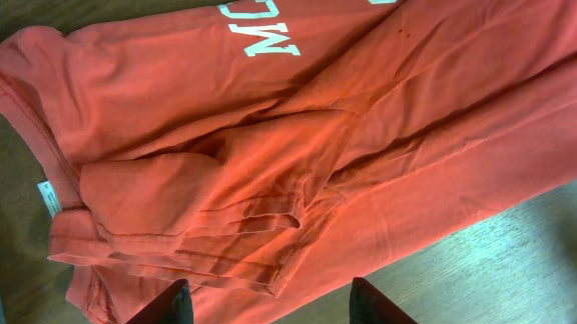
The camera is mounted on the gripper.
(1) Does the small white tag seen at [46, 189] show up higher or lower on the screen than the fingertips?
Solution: Higher
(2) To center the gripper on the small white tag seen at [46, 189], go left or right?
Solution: left
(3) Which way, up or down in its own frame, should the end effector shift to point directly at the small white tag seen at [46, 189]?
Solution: Down
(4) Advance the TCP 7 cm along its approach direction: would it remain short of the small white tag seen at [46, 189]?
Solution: Yes
